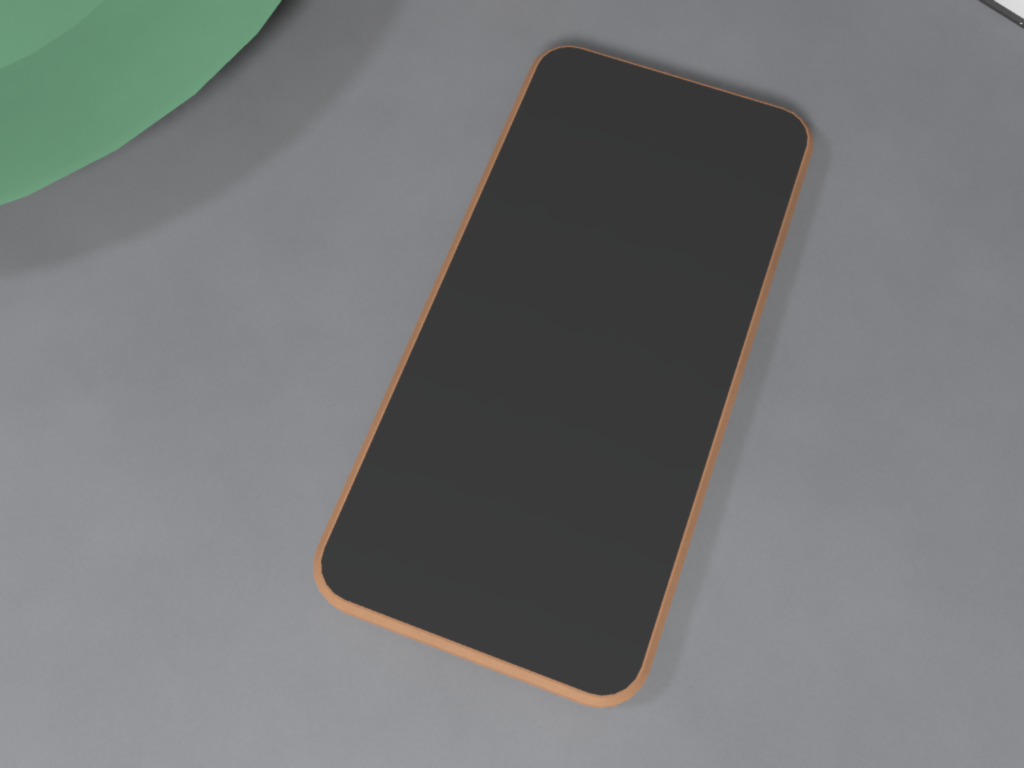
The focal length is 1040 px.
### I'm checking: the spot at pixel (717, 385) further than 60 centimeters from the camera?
No

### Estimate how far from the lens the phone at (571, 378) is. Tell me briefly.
Around 23.8 centimeters.

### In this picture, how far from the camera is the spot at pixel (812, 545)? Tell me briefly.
Looks like 23.2 centimeters.

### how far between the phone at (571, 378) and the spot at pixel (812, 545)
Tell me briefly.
I'd say 6.6 centimeters.

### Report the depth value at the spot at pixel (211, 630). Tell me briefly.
It's roughly 22.6 centimeters from the lens.

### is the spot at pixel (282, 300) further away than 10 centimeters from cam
Yes

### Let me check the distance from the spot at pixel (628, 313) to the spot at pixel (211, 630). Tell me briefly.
Around 11.8 centimeters, point to point.

